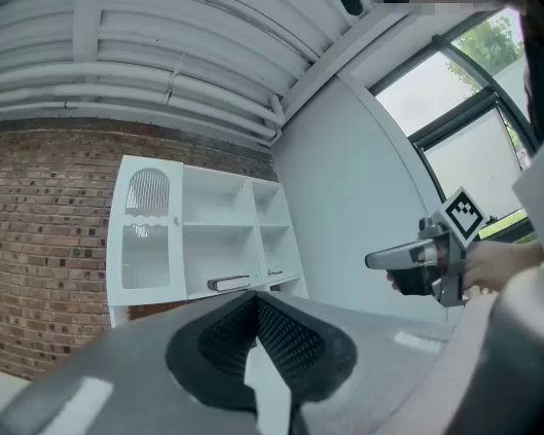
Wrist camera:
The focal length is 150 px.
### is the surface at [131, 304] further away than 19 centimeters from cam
yep

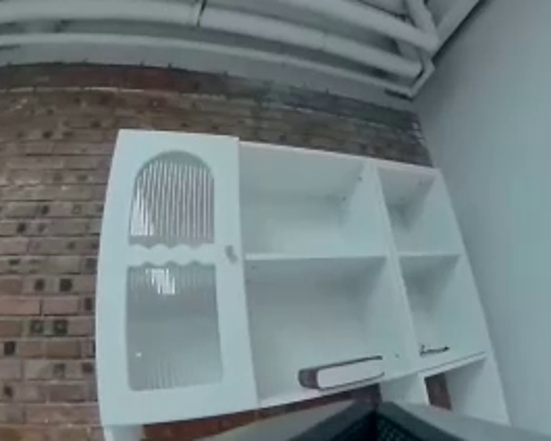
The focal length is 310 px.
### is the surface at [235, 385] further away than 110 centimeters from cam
nope

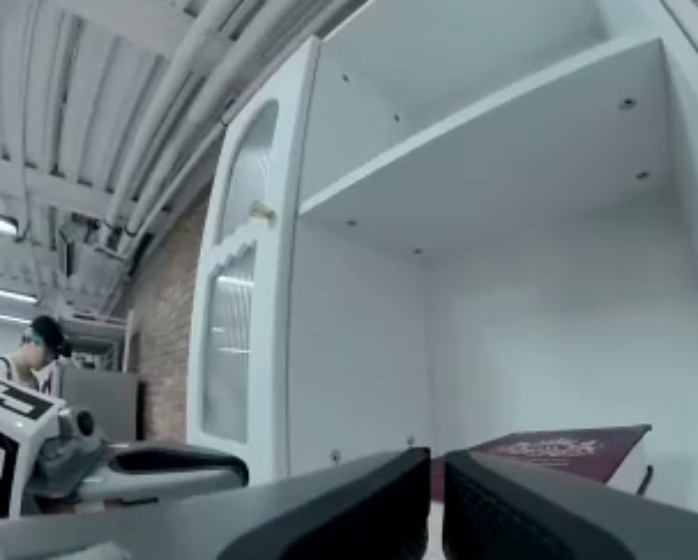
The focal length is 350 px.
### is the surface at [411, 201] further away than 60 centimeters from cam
nope

